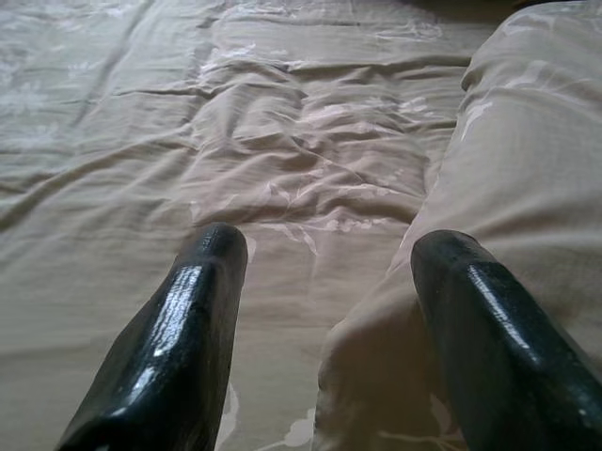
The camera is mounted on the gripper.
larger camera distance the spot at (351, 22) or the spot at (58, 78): the spot at (351, 22)
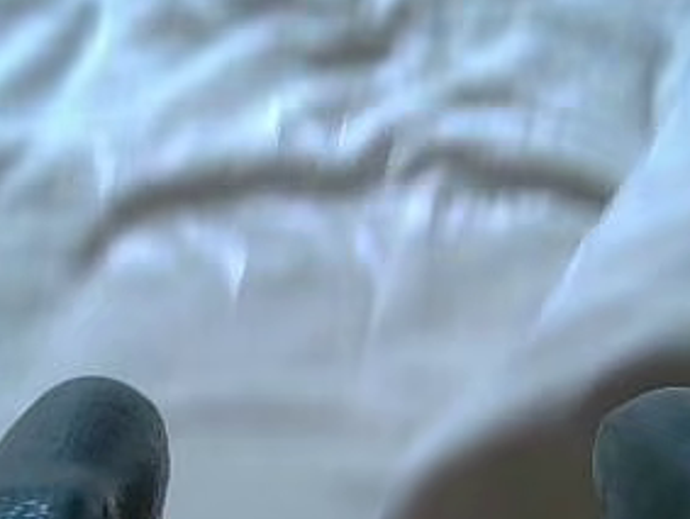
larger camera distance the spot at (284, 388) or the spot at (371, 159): the spot at (371, 159)
